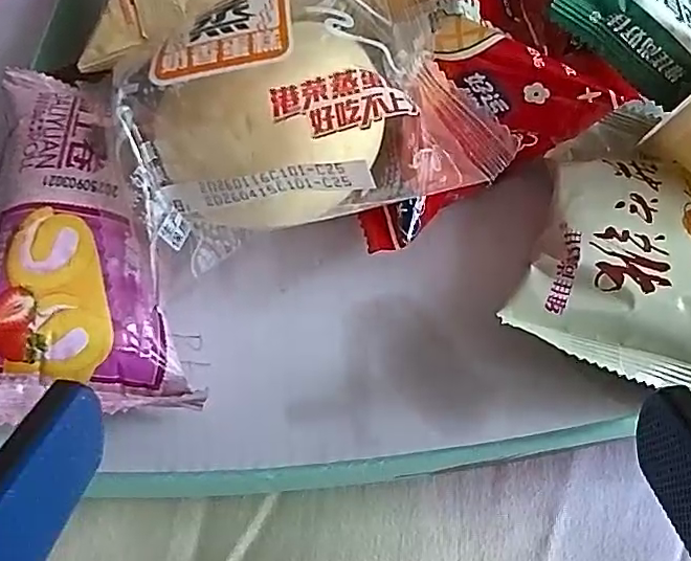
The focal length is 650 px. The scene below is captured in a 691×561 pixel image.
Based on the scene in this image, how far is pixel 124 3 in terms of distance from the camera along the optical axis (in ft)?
0.534

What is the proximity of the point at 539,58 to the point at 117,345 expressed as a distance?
11.8 centimetres

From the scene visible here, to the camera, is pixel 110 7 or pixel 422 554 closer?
pixel 422 554

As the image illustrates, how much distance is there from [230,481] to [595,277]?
97 millimetres

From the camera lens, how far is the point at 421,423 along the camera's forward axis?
0.505 ft

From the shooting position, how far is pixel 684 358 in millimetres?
146

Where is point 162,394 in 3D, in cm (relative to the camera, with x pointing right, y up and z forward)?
(-4.3, -2.7, 14.7)

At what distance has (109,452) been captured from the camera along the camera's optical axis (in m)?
0.153

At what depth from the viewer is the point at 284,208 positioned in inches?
5.48

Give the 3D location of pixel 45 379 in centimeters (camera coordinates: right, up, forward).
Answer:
(-6.7, -2.4, 13.3)

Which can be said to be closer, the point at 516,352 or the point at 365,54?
the point at 365,54

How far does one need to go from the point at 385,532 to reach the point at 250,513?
0.104ft

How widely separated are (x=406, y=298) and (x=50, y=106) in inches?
4.37

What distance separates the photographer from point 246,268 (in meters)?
0.177

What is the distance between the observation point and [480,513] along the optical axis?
142 millimetres

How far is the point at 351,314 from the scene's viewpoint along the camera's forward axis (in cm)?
16.9
